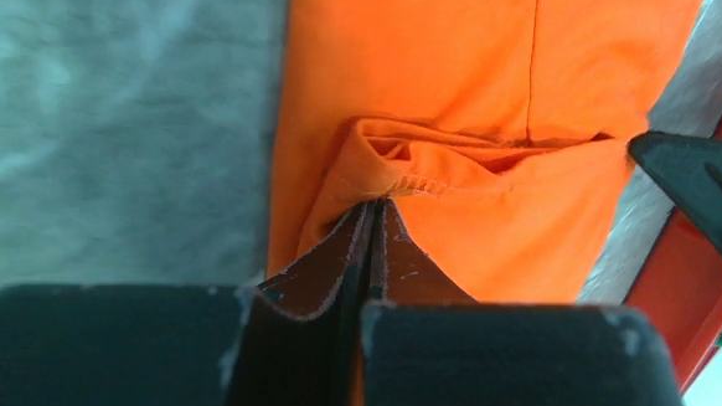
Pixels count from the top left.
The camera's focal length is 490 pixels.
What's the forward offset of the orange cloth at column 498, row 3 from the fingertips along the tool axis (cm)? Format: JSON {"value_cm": 5.1}
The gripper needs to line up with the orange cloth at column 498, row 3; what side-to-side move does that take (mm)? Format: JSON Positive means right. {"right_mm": 37}
